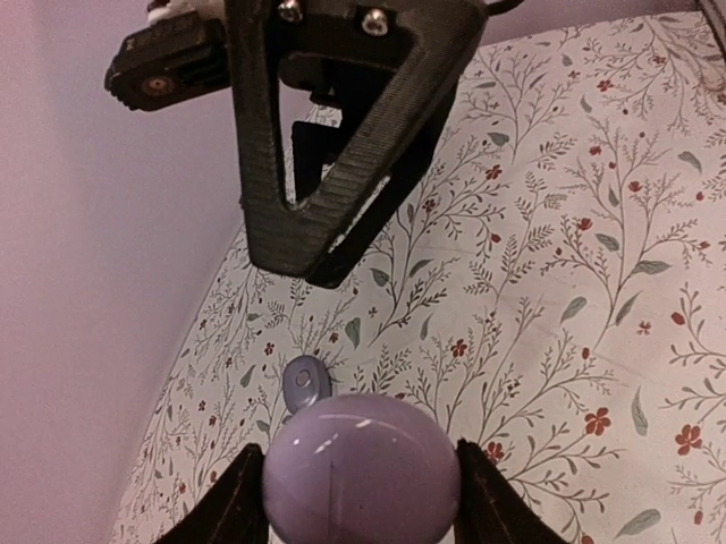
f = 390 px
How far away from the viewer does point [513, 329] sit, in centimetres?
It's 27.2 centimetres away.

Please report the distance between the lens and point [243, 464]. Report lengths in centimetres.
Roughly 8.0 centimetres from the viewpoint.

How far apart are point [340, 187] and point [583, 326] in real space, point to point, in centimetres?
23.1 centimetres or so.

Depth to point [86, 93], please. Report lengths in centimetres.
Estimated at 46.4 centimetres.

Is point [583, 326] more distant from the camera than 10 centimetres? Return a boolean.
True

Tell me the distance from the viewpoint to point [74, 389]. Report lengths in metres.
Somewhere near 0.474 metres.

